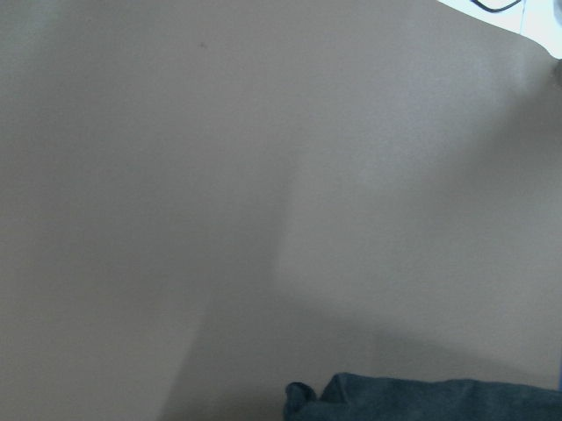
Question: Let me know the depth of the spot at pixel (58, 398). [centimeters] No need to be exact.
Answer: 19 centimeters.

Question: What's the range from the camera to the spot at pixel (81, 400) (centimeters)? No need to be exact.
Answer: 19 centimeters.

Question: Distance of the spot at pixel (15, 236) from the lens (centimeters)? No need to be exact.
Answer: 20 centimeters.

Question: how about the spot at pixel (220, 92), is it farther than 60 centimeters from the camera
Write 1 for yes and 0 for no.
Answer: 0

